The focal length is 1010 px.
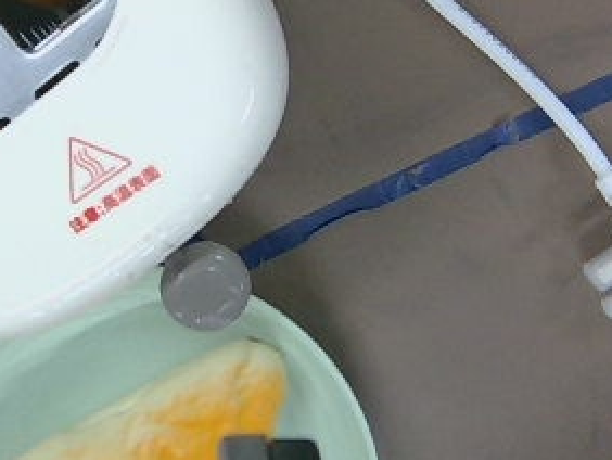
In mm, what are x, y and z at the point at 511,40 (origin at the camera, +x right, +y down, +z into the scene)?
(79, -74, 398)

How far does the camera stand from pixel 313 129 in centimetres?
40.0

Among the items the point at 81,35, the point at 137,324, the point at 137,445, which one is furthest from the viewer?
the point at 137,324

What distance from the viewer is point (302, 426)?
422 mm

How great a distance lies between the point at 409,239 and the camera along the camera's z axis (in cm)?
41.5

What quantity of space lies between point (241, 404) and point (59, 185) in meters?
0.172

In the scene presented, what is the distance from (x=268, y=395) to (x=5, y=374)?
0.109 metres

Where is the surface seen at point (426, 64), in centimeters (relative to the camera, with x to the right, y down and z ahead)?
(4.7, -6.5, 39.7)

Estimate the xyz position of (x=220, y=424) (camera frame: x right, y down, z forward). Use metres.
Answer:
(-0.032, 0.072, 0.383)

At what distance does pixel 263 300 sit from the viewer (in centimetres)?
41.7

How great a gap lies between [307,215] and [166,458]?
10.8cm

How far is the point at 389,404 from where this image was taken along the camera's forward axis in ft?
1.415

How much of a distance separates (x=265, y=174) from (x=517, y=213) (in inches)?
4.00

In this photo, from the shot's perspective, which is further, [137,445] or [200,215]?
[137,445]

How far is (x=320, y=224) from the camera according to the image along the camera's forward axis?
41.0 cm

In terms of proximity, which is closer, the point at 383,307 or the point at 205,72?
the point at 205,72

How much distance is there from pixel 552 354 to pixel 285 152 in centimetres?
13.8

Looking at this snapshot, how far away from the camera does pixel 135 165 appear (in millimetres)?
236

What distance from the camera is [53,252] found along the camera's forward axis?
0.240 meters

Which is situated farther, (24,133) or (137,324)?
(137,324)

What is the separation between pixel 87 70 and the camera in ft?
0.758

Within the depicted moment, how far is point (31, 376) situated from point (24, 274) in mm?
182

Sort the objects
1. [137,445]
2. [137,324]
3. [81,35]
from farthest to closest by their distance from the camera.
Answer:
[137,324], [137,445], [81,35]
